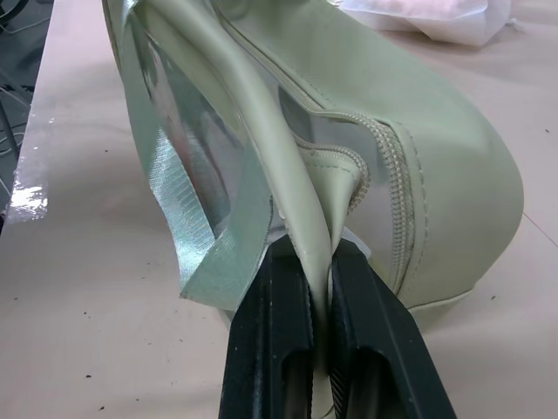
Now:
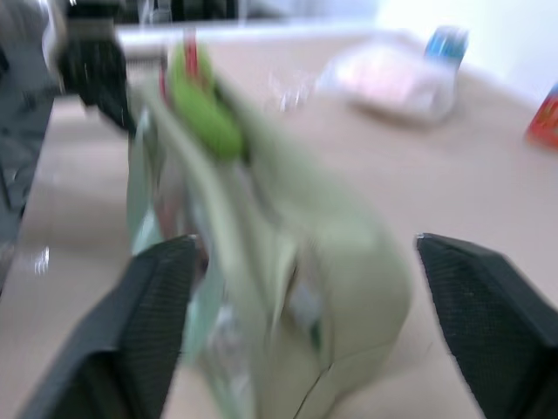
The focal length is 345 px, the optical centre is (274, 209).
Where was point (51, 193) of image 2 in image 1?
[46, 134]
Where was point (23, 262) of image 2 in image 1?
[18, 210]
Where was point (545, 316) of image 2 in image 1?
on the gripper
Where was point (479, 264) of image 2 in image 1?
on the gripper
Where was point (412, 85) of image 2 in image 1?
out of view
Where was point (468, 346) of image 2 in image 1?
on the gripper
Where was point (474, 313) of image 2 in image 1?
on the gripper
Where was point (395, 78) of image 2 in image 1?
out of view
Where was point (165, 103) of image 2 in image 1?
out of view
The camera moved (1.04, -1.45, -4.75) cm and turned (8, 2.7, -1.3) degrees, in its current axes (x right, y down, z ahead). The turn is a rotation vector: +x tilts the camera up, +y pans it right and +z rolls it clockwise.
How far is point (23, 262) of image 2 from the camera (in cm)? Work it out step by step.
Same point in image 1: (18, 210)
Lens distortion: small
Corrected for the turn = (18, 210) rotated by (-8, -2.7, 1.3) degrees = (-11, 253)
Disparity in x = -11 - 23 = -34 px
Pixels from centre = -11 - 274 = -285 px
Depth = (focal length × move right - pixels from centre × move ahead) / disparity = (345 × 1.04 - (-285) × (-4.75)) / (-34) = (358.8 - 1353.75) / (-34) = -994.95 / (-34) = 29.3 cm
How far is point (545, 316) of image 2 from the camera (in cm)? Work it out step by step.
Same point in image 1: it moves with the camera, so can't triangulate
Depth by eye ≈ 6.2 cm
